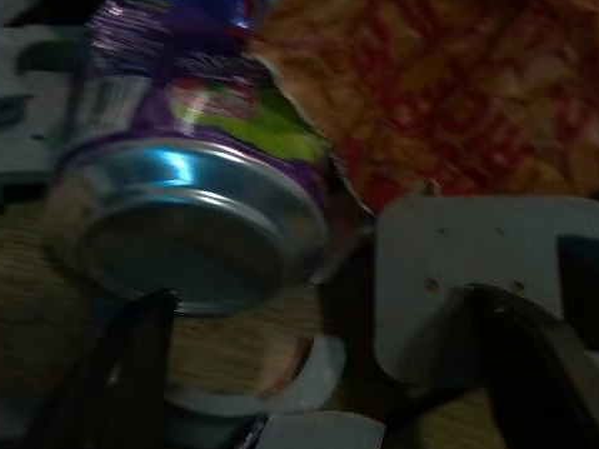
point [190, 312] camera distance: 0.11 m.
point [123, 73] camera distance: 0.10 m.
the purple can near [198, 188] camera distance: 0.09 m.
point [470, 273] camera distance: 0.11 m.
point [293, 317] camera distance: 0.13 m.
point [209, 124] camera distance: 0.09 m.
